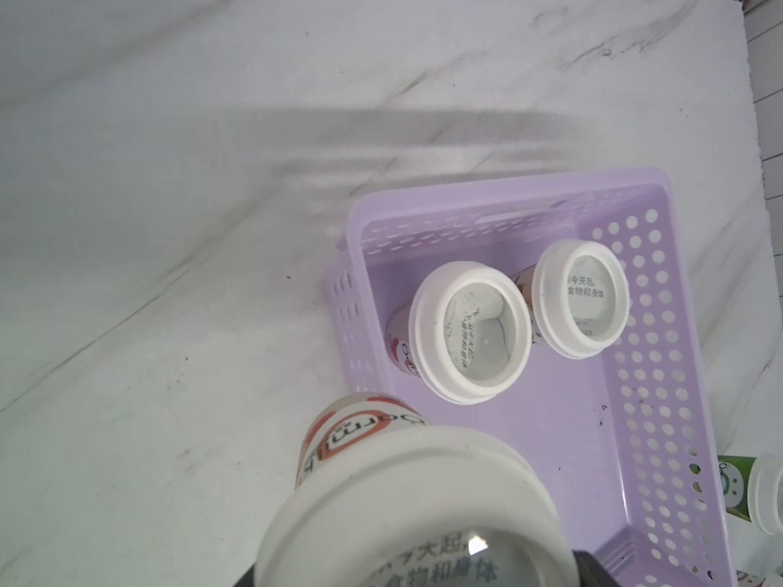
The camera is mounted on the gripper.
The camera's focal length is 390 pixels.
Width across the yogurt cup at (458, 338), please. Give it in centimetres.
6.9 centimeters
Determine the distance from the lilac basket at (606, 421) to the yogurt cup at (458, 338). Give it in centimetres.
23.0 centimeters
